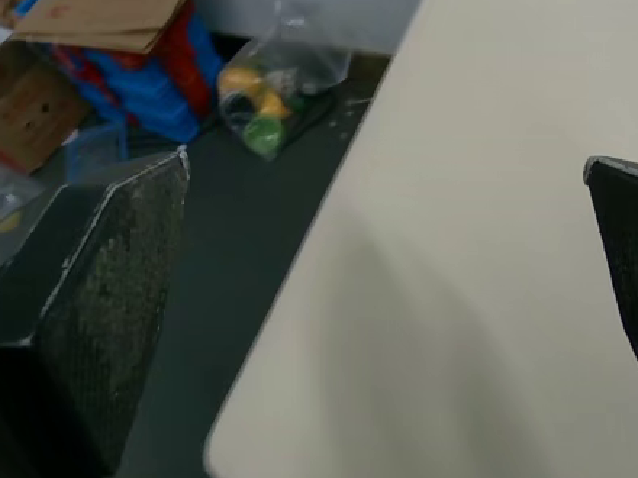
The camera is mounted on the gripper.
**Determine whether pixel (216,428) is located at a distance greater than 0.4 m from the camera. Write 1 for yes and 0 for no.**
0

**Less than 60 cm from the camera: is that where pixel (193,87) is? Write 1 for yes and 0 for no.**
0

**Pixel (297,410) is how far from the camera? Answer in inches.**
~5.9 in.

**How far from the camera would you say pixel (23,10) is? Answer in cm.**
~106.0 cm.

